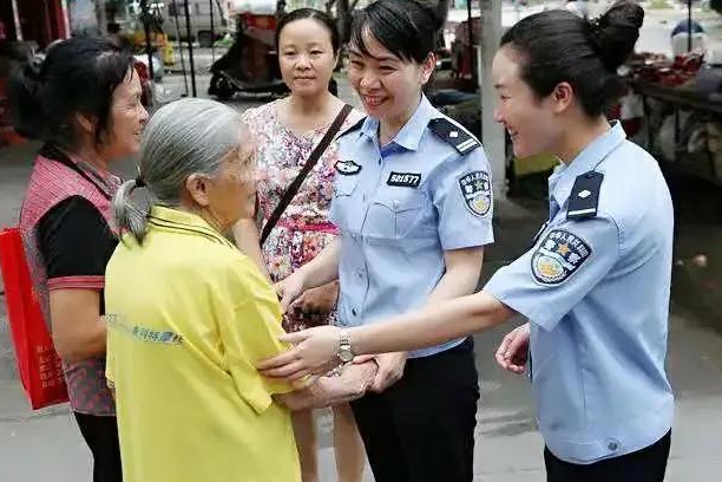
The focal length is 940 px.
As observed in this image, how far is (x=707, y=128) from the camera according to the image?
6955 mm

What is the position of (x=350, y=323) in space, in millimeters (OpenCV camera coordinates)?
(-25, 202, 2311)

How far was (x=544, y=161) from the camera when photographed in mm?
7590

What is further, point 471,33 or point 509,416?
point 471,33

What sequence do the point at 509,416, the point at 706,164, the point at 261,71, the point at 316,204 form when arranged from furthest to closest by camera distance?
the point at 261,71 → the point at 706,164 → the point at 509,416 → the point at 316,204

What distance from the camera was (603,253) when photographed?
5.20ft

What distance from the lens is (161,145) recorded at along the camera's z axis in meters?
1.60

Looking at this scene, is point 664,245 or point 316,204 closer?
point 664,245

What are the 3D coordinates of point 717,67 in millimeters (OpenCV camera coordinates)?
(2805, -1358, 7341)

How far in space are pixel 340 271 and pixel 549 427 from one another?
76 centimetres

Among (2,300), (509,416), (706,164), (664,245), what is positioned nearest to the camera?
(664,245)

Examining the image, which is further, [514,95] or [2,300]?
[2,300]

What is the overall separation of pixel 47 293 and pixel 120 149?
35 centimetres

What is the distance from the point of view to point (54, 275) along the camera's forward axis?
6.07 ft

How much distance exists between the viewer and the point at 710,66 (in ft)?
24.5

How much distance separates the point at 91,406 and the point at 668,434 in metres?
1.21

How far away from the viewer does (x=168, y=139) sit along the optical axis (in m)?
1.59

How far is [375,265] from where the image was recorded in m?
2.19

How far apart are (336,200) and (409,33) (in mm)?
455

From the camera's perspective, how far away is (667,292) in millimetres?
1735

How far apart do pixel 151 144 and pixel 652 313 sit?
0.94m

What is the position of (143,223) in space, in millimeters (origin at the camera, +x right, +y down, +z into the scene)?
(-369, -29, 1589)

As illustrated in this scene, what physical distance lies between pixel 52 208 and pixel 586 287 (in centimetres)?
105
